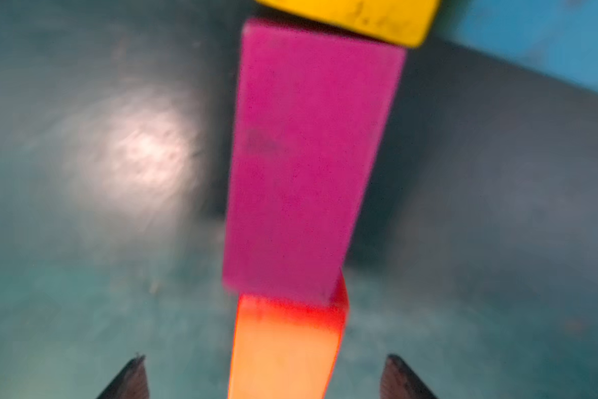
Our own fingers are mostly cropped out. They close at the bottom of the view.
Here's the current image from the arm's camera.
side-to-side offset of the orange block at [288, 335] from fingertips
Measure in centimetres. Just the number. Positive means right. Answer: 0.9
What distance is the orange block at [288, 335] from the camera at in centimetres? Just the number. Answer: 9.9
